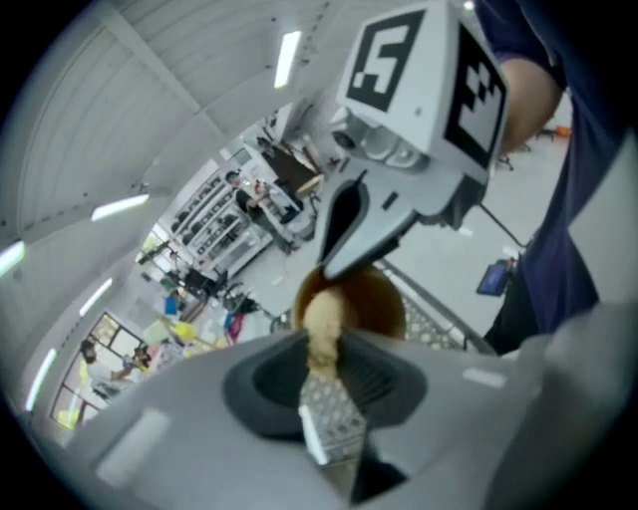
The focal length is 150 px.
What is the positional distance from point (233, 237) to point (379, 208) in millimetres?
3760

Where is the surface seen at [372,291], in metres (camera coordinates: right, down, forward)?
(0.055, 0.039, 0.154)

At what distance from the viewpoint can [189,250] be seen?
2888 mm

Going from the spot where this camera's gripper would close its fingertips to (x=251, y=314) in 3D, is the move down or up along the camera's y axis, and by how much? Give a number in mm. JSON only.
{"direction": "down", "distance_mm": 225}

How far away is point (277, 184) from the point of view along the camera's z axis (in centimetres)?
262.7

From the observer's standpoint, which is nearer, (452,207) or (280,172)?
(452,207)

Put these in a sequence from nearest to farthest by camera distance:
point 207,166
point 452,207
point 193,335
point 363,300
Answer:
1. point 452,207
2. point 363,300
3. point 193,335
4. point 207,166

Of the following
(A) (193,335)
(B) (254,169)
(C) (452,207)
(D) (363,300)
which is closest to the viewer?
(C) (452,207)

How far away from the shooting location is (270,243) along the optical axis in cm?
338.2

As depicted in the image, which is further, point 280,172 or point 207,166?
point 280,172

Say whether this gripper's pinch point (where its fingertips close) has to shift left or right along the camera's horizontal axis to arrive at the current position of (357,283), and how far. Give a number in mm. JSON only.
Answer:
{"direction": "right", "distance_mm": 31}

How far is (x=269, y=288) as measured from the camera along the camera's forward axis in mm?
2194

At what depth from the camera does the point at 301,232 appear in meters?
2.405

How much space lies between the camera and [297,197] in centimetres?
278.8

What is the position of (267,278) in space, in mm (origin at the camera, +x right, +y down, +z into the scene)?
(-892, 387, 2429)

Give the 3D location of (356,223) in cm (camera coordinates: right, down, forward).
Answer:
(2.6, -2.3, 10.6)

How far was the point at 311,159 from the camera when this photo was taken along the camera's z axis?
15.176ft

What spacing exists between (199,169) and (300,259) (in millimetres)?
3264

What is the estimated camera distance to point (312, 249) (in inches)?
88.67

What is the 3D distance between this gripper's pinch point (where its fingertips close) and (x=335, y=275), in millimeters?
40

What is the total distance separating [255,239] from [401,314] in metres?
3.526

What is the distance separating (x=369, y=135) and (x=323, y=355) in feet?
0.477

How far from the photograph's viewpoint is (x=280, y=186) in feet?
8.701

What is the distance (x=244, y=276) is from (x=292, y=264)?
148.8cm

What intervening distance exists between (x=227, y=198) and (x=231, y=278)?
1854mm

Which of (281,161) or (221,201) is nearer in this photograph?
(221,201)

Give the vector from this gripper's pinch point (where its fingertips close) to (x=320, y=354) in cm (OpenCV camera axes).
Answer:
(-0.8, 1.6, -1.5)
